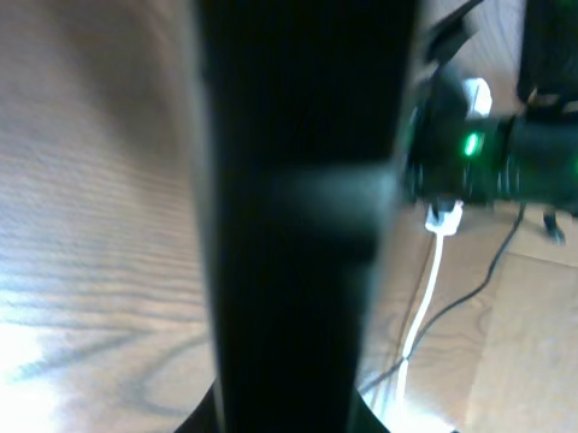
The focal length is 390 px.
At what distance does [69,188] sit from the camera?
20.5 centimetres

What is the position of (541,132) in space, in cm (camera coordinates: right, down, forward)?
(13.2, -4.4, 20.6)

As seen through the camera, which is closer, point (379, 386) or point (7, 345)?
point (7, 345)

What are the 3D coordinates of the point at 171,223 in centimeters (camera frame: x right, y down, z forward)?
(-7.6, 0.4, 25.3)

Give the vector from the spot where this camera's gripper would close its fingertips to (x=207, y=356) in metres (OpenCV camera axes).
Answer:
(-0.060, 0.073, 0.202)

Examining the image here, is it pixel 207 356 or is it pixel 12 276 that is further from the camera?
pixel 207 356

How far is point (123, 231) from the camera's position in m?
0.23

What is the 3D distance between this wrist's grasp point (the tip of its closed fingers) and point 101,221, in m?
0.17

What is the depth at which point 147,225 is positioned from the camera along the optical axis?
0.792 feet

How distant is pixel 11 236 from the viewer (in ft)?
0.62

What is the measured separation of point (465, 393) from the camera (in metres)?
0.83

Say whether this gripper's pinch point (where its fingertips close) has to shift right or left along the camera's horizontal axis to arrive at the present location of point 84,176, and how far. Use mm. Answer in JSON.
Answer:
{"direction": "left", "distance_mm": 108}

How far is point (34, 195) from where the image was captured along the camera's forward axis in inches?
7.63

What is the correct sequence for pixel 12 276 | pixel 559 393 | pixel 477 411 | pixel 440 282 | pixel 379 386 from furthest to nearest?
pixel 477 411 > pixel 559 393 > pixel 440 282 > pixel 379 386 > pixel 12 276

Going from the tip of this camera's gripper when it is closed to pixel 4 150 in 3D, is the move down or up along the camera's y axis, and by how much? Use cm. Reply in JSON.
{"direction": "up", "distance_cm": 6.5}

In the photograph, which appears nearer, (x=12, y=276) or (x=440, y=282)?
(x=12, y=276)

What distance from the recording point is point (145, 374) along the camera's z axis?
0.856ft

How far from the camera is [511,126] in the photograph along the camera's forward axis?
0.22m

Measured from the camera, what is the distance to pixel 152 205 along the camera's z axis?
24.1 cm

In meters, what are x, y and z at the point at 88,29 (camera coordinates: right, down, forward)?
(-0.103, -0.096, 0.197)

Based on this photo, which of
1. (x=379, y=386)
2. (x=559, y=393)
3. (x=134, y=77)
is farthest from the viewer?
(x=559, y=393)

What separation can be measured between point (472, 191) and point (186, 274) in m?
0.19

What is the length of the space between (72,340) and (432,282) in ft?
1.61

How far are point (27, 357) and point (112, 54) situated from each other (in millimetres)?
170

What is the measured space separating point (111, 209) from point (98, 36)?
0.09 m

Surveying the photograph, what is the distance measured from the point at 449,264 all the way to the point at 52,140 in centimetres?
57.5

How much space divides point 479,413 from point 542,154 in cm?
84.7
